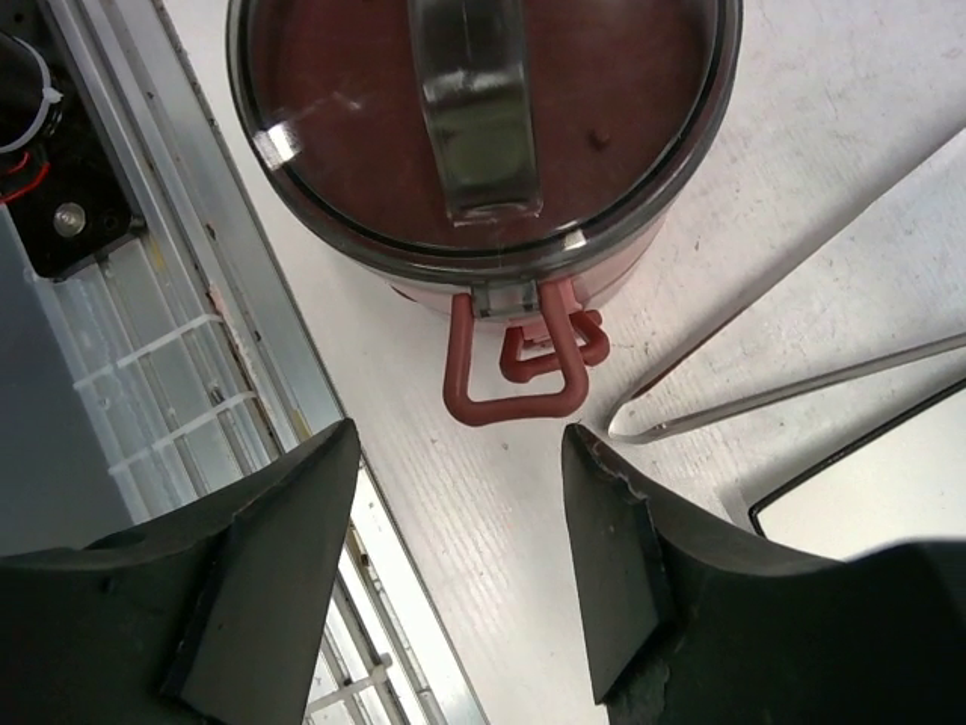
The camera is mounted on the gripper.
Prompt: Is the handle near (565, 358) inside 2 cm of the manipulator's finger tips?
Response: no

